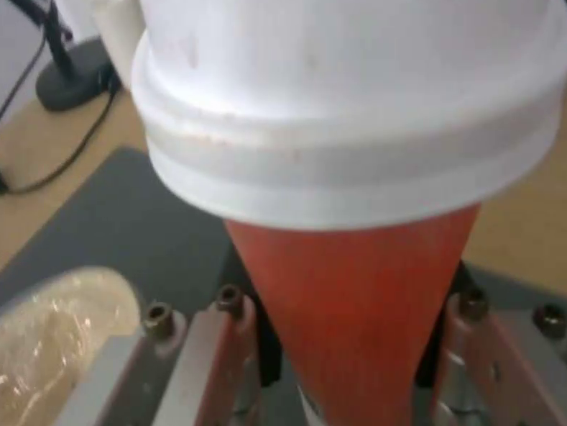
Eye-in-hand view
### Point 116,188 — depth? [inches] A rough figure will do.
Roughly 17 inches.

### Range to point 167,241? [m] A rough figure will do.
Depth: 0.36 meters.

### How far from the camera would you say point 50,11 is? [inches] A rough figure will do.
Point 50,11 sits about 23 inches away.

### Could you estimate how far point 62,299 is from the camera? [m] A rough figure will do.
Somewhere near 0.25 meters.

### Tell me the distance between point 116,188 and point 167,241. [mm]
About 121 millimeters apart.

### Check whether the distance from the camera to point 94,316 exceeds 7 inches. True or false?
true

